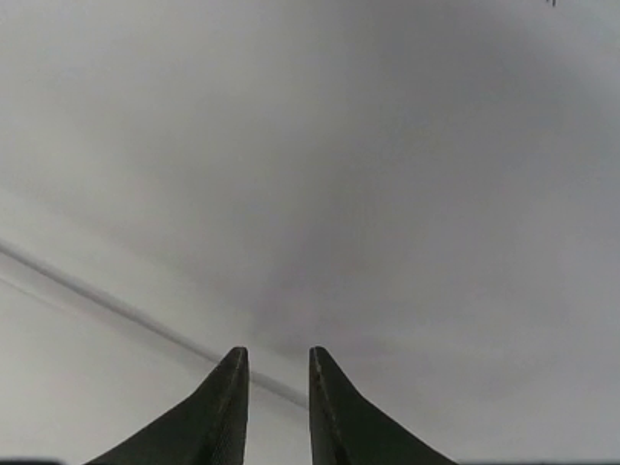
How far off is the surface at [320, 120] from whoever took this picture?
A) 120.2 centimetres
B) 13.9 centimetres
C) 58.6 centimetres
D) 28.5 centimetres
B
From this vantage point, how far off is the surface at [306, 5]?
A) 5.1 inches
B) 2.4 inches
A
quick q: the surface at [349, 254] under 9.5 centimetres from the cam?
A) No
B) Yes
A
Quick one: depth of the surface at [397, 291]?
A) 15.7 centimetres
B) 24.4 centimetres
A
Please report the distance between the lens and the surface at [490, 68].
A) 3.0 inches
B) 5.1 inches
B
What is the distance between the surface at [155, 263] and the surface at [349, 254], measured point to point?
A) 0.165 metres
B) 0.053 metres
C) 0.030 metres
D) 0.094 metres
B
